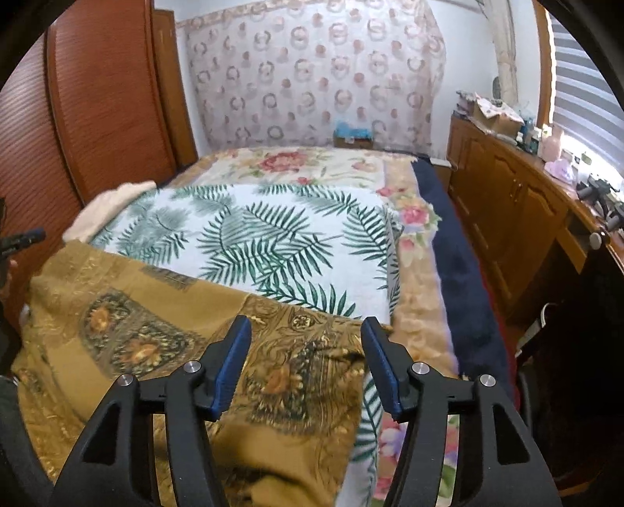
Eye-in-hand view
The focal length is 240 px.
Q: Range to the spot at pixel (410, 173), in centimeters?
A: 107 centimeters
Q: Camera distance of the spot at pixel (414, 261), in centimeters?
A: 62 centimeters
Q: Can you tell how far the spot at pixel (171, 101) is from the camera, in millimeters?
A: 1562 millimeters
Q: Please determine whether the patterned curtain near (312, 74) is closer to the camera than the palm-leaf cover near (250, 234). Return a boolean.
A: false
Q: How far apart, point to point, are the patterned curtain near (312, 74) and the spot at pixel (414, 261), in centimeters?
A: 183 centimeters
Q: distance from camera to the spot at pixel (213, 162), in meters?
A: 1.31 meters
